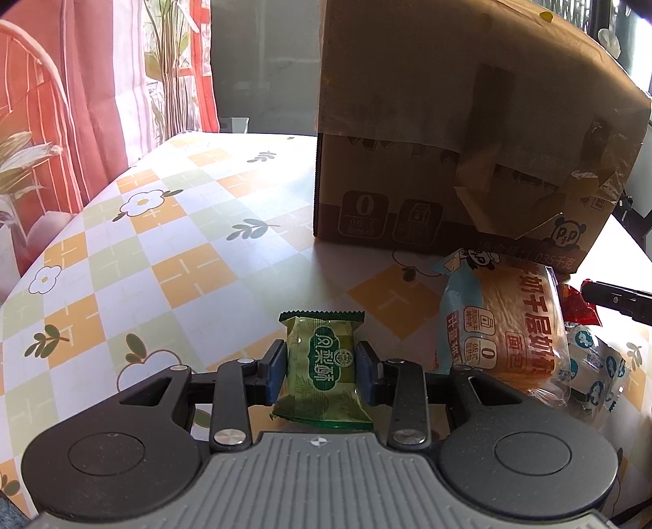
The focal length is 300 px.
- the small green foil-wrapped pastry packet at (321, 361) to the spot at pixel (385, 343) dist: 0.065 m
- estimated depth of the small green foil-wrapped pastry packet at (321, 361): 0.140 m
- front-most of the spot at pixel (334, 140), the spot at pixel (525, 329): the spot at pixel (525, 329)
- depth at the spot at pixel (385, 343): 0.190 m
- the spot at pixel (58, 326) depth estimate: 0.172 m
